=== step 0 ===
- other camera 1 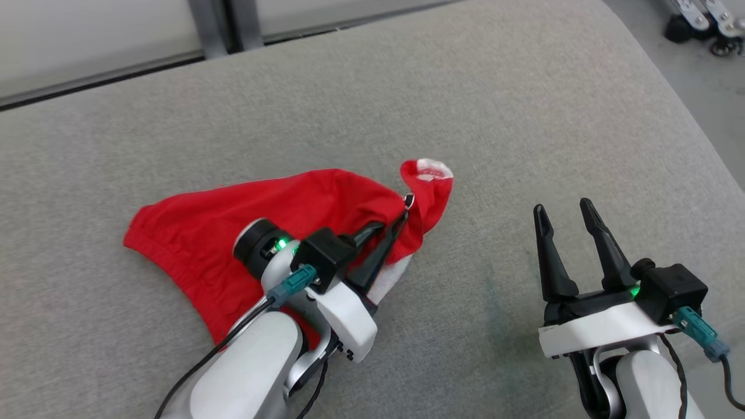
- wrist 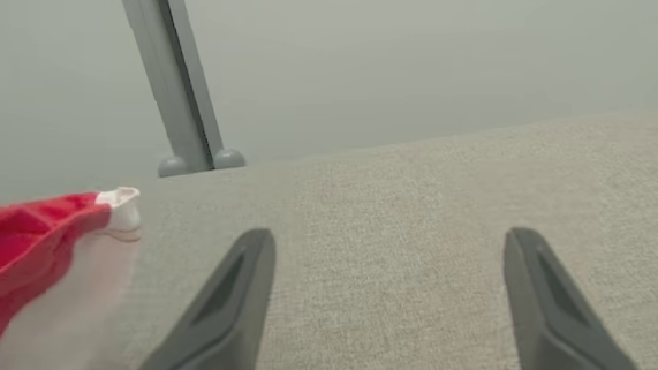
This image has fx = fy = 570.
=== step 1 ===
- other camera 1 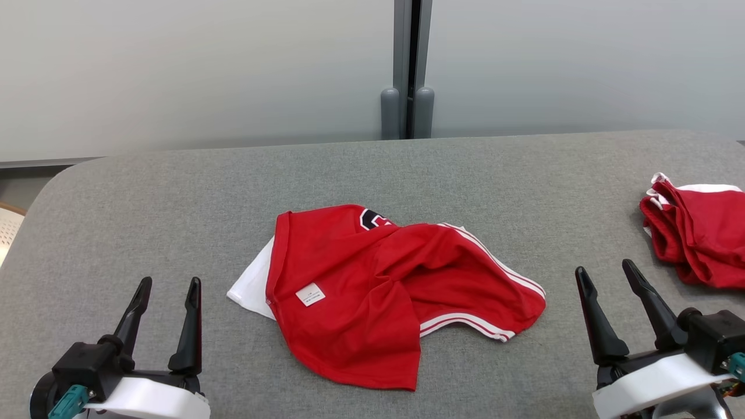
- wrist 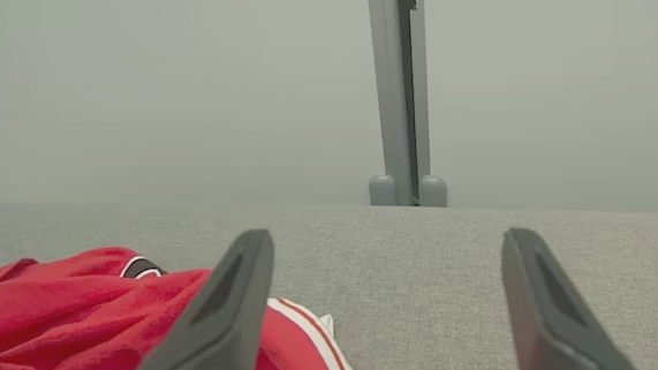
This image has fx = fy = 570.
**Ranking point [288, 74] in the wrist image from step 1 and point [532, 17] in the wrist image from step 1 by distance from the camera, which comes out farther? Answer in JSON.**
{"answer": "point [288, 74] in the wrist image from step 1"}

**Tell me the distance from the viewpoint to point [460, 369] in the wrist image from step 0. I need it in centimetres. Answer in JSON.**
{"answer_cm": 22.0}

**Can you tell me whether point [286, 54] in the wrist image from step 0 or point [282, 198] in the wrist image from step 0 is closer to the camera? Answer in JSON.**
{"answer": "point [282, 198] in the wrist image from step 0"}

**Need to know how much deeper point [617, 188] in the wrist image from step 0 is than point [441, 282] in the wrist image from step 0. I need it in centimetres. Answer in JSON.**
{"answer_cm": 5.6}

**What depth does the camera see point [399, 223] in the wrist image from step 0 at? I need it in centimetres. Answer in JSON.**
{"answer_cm": 32.0}

